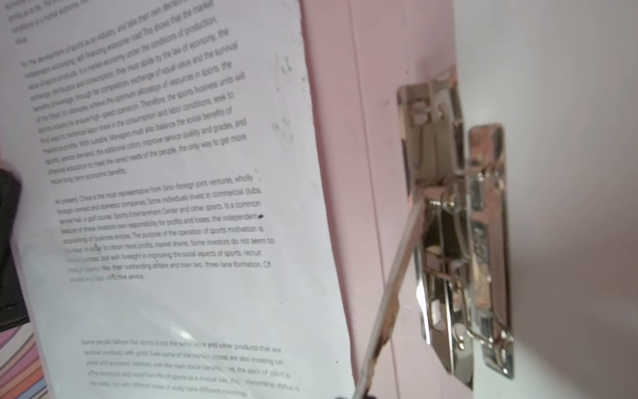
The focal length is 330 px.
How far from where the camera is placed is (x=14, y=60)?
0.664 feet

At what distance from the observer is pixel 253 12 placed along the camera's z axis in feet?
0.450

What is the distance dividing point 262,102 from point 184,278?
0.307 feet

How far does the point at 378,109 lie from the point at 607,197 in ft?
0.239

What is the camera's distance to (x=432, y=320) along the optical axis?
0.379 ft

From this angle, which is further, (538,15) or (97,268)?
(97,268)

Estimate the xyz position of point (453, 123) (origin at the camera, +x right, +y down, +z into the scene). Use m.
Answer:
(0.038, -0.020, 0.092)

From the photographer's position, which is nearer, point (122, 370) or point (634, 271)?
point (634, 271)

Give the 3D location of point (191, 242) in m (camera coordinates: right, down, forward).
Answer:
(-0.062, 0.020, 0.168)

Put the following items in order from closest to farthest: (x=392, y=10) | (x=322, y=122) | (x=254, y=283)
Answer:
(x=392, y=10) < (x=322, y=122) < (x=254, y=283)

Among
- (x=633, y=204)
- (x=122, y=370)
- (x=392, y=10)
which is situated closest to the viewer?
(x=633, y=204)

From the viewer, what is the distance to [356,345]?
14.2cm

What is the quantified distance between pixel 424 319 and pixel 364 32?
0.098m

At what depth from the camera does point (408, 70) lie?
0.104m

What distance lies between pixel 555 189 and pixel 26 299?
0.289m

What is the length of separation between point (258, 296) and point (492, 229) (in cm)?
11.0

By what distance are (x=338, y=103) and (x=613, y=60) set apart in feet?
0.274

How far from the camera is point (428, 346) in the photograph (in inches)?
4.77

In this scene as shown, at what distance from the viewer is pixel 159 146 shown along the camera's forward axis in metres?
0.168

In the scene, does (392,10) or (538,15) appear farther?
(392,10)

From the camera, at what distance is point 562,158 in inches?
2.68

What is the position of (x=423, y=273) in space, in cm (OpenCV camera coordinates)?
(3.7, 2.5, 11.2)

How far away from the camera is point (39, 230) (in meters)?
0.212
